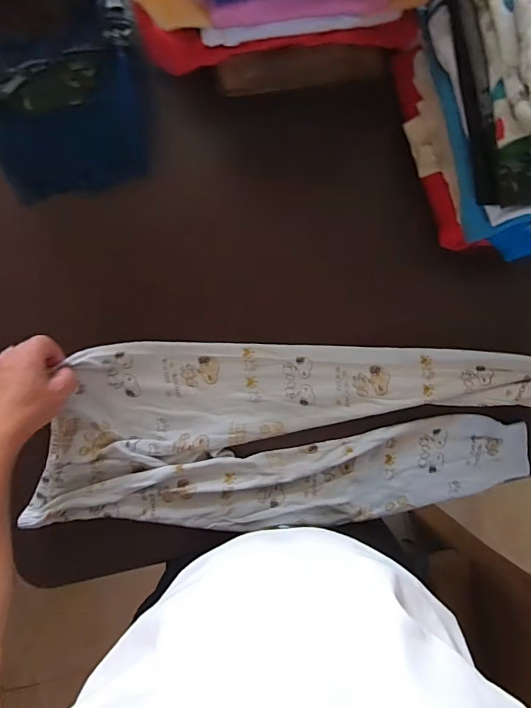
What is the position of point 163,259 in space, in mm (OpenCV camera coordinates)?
(-179, -168, 830)

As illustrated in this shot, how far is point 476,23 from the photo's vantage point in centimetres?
45.5

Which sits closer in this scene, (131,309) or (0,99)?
(0,99)

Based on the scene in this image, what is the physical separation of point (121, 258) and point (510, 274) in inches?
27.11

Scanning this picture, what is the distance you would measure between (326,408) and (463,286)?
1.435 ft

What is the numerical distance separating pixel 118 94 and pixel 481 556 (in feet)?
4.054

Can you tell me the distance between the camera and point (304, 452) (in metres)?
0.635

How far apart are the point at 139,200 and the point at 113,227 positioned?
6.4 cm

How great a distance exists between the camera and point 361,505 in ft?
2.057

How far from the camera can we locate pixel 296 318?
979 millimetres

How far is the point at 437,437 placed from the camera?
630 millimetres

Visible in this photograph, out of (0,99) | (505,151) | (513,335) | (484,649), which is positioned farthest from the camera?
(484,649)

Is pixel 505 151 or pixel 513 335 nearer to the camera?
pixel 505 151

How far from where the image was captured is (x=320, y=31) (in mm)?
574

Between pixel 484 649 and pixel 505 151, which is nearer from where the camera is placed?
pixel 505 151

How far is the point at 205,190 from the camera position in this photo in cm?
83.4

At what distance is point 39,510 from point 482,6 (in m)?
0.790

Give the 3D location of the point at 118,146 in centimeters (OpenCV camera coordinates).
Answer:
(-21.6, -30.9, 70.1)

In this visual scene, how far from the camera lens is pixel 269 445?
0.634 metres

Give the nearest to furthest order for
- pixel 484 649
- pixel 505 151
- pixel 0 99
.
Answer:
pixel 505 151 < pixel 0 99 < pixel 484 649

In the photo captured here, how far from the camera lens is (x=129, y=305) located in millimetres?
805

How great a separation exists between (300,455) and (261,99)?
617 millimetres

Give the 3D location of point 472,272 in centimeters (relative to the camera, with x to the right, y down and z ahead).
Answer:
(40.6, -15.8, 84.2)
